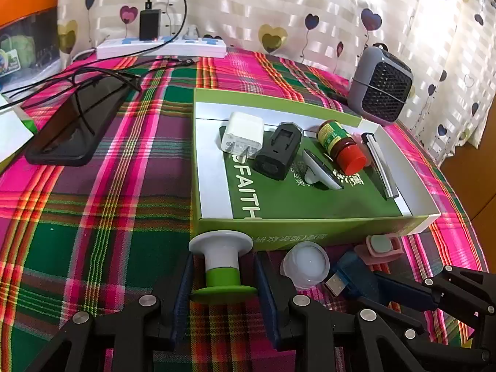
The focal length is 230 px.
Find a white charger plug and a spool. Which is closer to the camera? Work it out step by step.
White charger plug: pixel (243, 134), depth ≈ 17.5 cm
Spool: pixel (221, 247), depth ≈ 10.8 cm
Comparison: 10.8 < 17.5
Answer: spool
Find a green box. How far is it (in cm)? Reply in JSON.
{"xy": [206, 148], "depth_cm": 18.8}
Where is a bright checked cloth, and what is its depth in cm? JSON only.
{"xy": [56, 242], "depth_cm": 11.6}
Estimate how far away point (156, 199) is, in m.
0.149
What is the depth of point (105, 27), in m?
0.358
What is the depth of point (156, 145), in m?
0.184
